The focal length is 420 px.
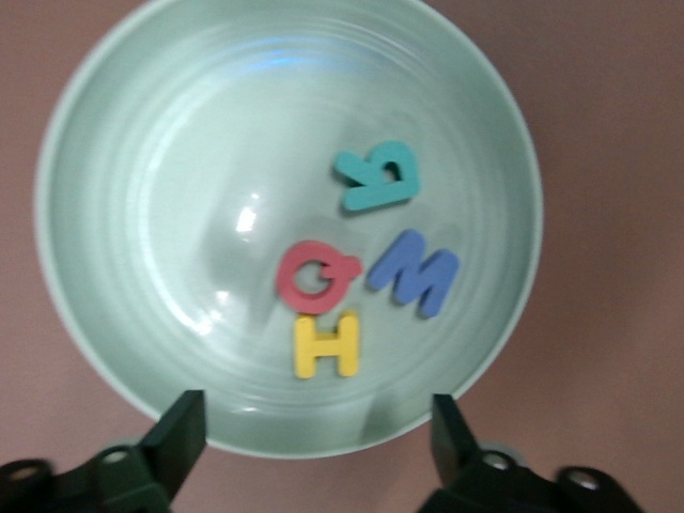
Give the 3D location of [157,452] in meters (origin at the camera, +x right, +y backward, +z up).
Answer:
(-0.053, -0.116, -0.054)

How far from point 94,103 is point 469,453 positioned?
0.17 meters

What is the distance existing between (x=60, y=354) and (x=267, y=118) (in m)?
0.15

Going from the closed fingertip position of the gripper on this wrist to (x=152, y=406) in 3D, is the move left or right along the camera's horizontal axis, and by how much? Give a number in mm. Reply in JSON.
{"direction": "left", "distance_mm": 74}

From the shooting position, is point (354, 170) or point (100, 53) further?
point (354, 170)

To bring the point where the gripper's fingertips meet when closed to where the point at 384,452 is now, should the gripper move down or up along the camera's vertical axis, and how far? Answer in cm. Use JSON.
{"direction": "down", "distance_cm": 4.2}

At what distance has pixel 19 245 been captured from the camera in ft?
0.60

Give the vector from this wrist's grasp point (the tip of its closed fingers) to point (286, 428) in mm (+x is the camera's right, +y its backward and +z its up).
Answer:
(-17, -33, -17)

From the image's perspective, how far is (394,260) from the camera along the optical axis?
0.19 m

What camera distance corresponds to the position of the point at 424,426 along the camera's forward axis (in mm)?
225

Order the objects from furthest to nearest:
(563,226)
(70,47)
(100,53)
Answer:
(563,226)
(70,47)
(100,53)

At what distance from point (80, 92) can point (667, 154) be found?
256 mm

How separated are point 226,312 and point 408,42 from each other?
0.14 meters

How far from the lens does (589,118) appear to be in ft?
0.63

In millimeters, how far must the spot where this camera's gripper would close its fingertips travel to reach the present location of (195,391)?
49

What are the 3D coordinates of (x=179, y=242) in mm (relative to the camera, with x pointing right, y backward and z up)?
(-74, -185, 9)

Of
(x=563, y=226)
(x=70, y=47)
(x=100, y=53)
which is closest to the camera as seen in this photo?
(x=100, y=53)

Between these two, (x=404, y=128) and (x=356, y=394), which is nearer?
(x=404, y=128)

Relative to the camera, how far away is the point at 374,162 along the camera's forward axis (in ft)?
0.58

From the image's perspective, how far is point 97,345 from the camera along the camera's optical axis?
0.17m

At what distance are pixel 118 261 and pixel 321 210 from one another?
9.2 centimetres

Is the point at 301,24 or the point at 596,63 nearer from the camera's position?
the point at 301,24

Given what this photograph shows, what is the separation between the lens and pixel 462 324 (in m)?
0.20

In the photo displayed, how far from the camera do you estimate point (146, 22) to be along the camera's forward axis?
5.62 inches

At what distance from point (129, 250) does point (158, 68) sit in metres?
0.08

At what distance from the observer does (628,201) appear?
0.20 meters

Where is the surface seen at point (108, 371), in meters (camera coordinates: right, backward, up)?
(-0.099, -0.173, -0.046)
